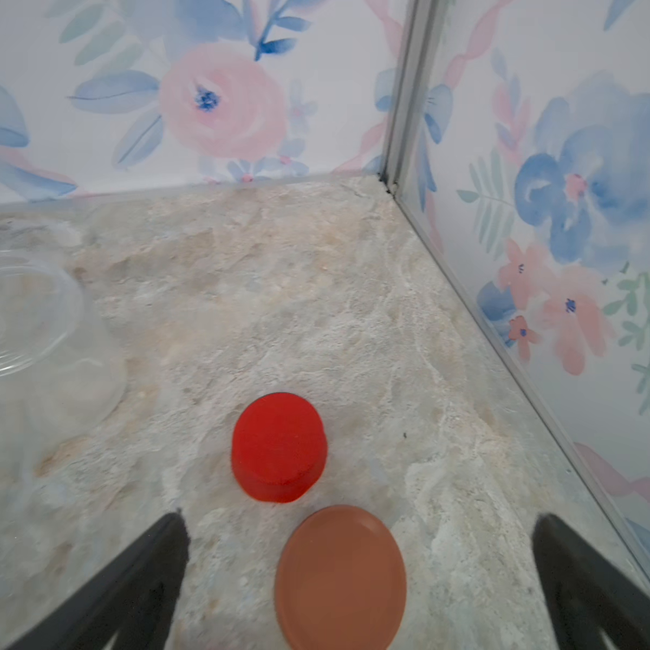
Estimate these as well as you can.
Tell me the width of the red lid near x=278, y=446 in the real world. 6.7 centimetres
What's the straight distance from the red lid near x=278, y=446 over to the brown lid near x=340, y=574? 8.5 centimetres
